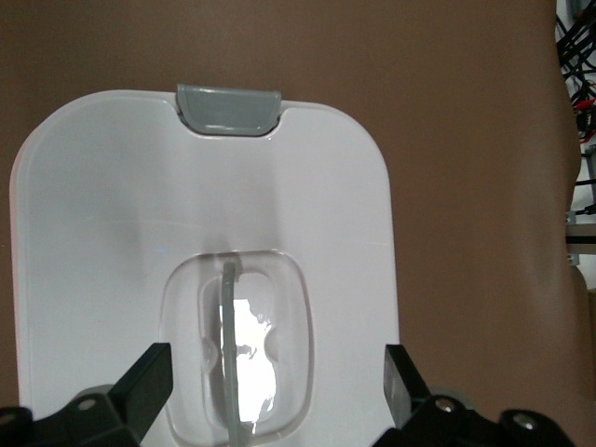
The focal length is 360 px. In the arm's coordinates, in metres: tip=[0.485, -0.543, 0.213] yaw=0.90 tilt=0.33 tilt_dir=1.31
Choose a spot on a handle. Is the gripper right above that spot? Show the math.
Handle: at (233, 353)
Spot straight below the gripper: (253, 330)
Error right in the image ≈ -0.014 m
Error up in the image ≈ -0.010 m
Image right, in the arm's axes = (cos(yaw), sin(yaw)) = (cos(0.90), sin(0.90)) = (0.622, 0.783)
Image up, in the arm's axes = (-sin(yaw), cos(yaw)) = (-0.783, 0.622)
Move = error right · image right + error up · image up = -0.014 · (0.622, 0.783) + (-0.010) · (-0.783, 0.622) = (-0.001, -0.017) m
New position = tip + move = (0.485, -0.543) + (-0.001, -0.017) = (0.484, -0.560) m
Length of the move = √((-0.001)² + (-0.017)²) = 0.017 m
Lined up (within 0.02 m)? 0.017 < 0.02, so yes
